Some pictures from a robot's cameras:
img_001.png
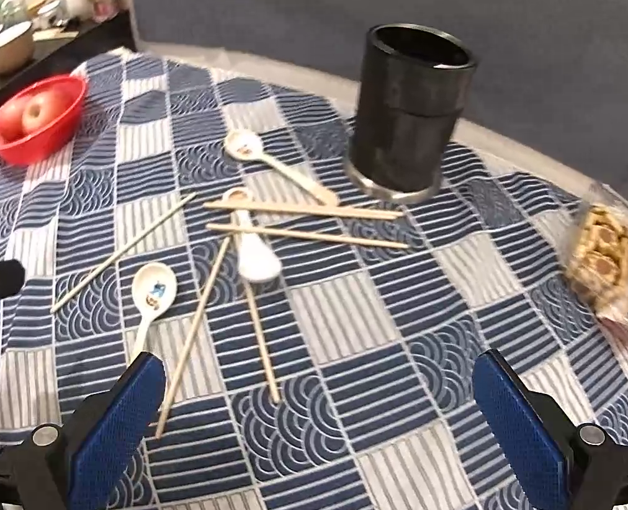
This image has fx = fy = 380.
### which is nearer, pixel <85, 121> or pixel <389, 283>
Pixel <389, 283>

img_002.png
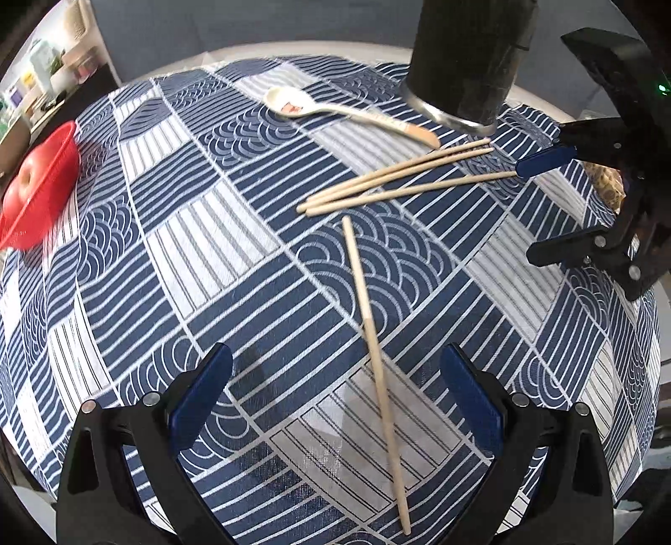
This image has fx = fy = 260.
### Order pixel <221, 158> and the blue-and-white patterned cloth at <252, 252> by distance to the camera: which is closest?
The blue-and-white patterned cloth at <252, 252>

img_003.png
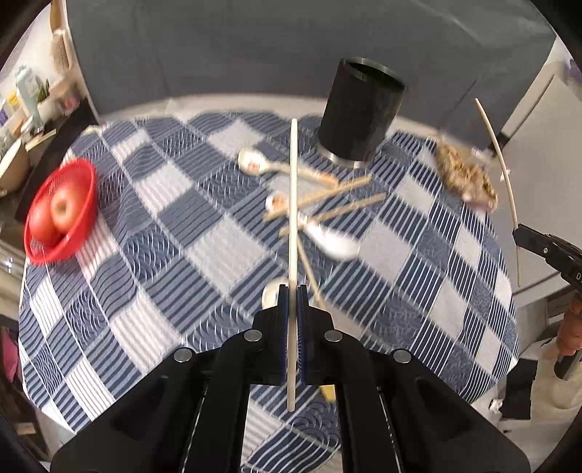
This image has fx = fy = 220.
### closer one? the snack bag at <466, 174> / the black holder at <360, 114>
The black holder

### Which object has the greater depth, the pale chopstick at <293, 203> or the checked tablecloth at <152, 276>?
The checked tablecloth

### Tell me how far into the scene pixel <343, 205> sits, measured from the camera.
12.4 inches

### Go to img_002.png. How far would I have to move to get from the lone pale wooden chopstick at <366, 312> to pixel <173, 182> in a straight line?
6.7 inches

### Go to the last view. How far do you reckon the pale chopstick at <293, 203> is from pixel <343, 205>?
7.6 inches

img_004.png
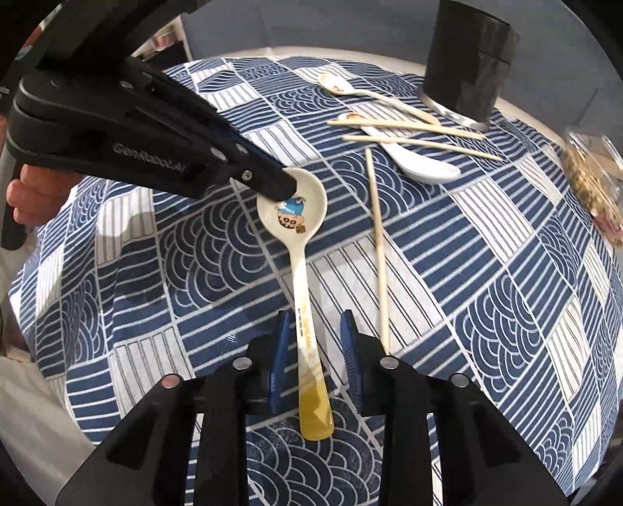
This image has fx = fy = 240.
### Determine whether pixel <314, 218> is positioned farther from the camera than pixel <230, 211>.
No

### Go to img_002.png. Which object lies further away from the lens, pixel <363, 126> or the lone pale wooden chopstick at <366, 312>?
Pixel <363, 126>

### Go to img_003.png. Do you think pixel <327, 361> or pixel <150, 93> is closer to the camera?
Pixel <327, 361>

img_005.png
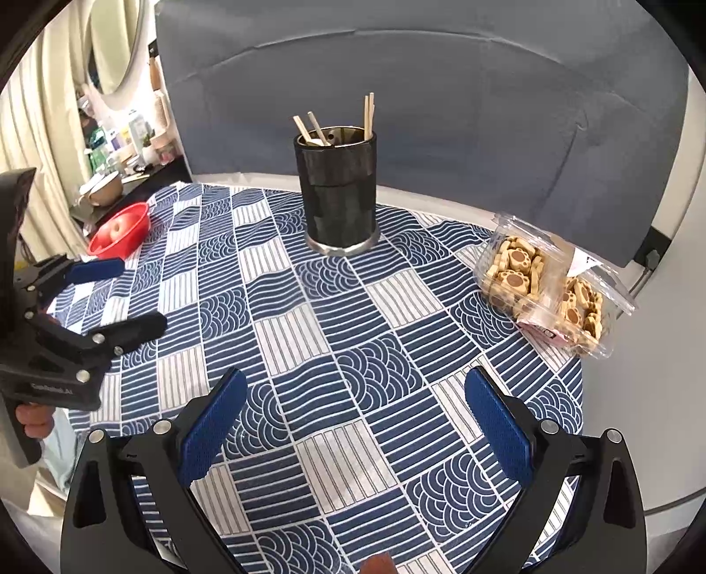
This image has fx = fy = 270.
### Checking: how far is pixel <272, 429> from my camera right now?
9.1 inches

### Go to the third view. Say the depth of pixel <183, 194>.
11.2 inches

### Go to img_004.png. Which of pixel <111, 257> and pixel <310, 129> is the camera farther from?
Pixel <310, 129>

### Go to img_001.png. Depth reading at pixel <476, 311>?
12.6 inches

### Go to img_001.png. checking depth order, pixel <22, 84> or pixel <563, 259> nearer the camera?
Pixel <563, 259>

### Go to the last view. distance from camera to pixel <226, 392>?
3.6 inches

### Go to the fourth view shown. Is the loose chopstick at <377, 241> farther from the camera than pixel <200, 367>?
Yes

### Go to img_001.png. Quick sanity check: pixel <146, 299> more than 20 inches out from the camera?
No

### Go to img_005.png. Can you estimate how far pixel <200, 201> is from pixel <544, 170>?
27.0 inches

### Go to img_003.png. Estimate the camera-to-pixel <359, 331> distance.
9.5 inches

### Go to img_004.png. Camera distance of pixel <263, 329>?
5.0 inches

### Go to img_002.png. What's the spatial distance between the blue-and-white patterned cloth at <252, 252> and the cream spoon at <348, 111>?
5.5 inches

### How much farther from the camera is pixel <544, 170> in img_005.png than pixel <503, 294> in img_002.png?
7.4 inches

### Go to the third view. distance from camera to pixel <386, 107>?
9.6 inches

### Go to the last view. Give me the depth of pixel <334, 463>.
8.2 inches

